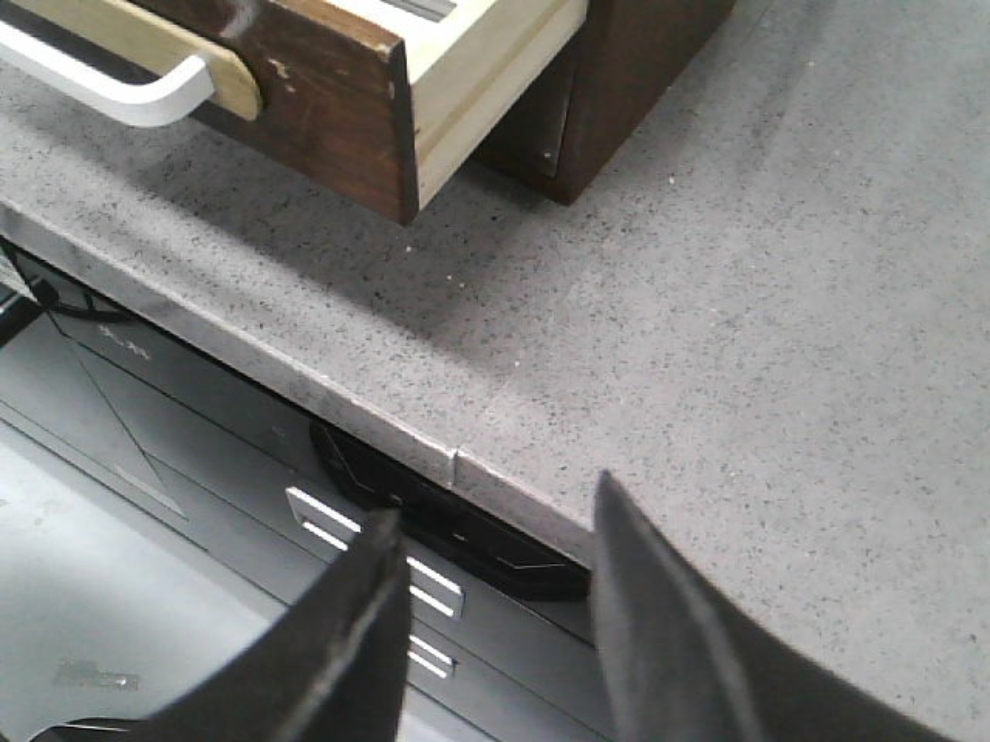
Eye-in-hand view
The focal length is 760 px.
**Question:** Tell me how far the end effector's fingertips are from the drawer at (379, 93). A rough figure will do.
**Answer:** 0.17 meters

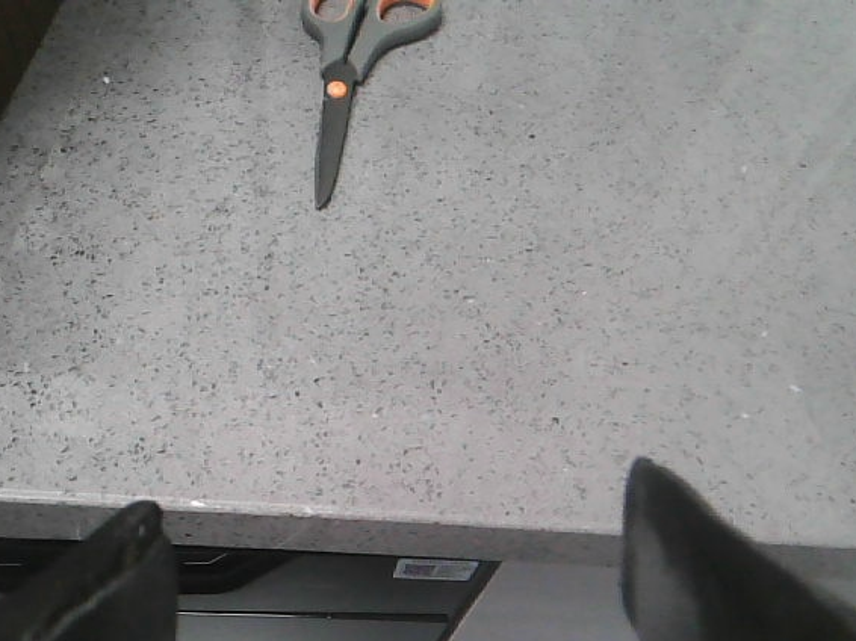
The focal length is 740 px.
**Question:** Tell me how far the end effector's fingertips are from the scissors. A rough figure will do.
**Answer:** 0.37 meters

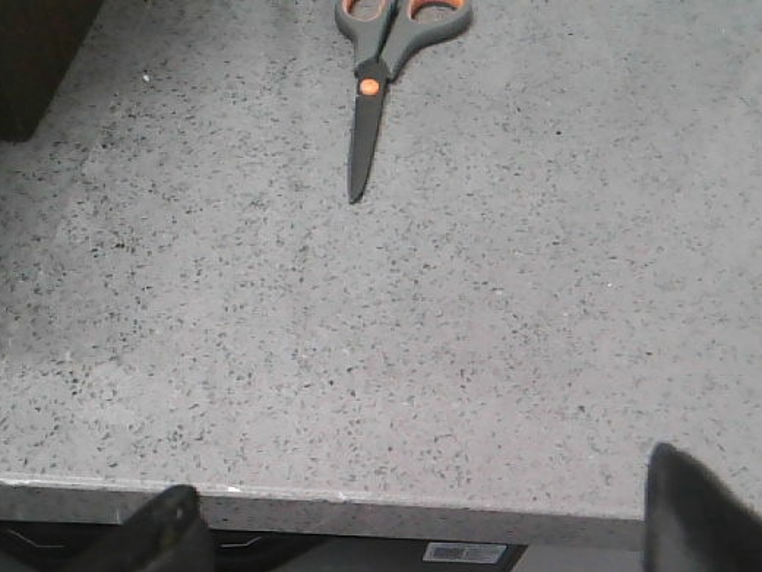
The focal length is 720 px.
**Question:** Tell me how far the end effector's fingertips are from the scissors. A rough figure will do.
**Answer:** 0.36 meters

